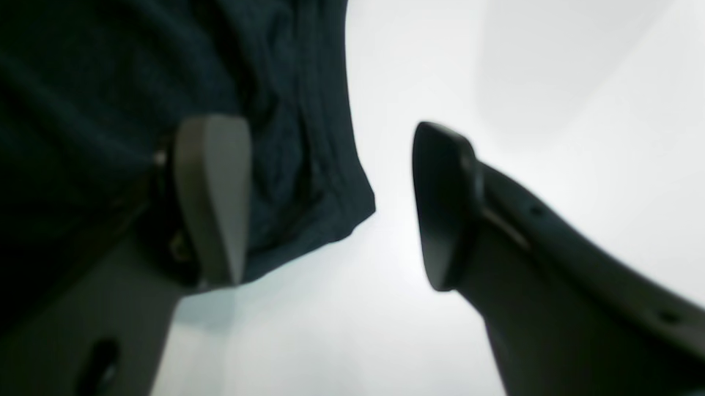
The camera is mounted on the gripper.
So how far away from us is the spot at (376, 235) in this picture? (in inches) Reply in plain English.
The camera is separated from the spot at (376, 235) by 7.6 inches.
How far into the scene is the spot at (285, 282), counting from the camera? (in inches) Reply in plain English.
The range from the camera to the spot at (285, 282) is 6.8 inches.
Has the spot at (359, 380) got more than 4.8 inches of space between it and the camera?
Yes
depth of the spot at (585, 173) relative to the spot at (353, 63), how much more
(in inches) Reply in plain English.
From the viewpoint, the spot at (585, 173) is farther than the spot at (353, 63) by approximately 1.8 inches.
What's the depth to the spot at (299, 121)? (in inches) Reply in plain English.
The spot at (299, 121) has a depth from the camera of 6.7 inches.
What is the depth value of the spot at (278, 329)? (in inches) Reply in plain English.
The spot at (278, 329) lies at roughly 6.7 inches from the camera.
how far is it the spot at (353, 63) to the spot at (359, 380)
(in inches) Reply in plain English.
Straight-line distance, the spot at (353, 63) to the spot at (359, 380): 5.9 inches.
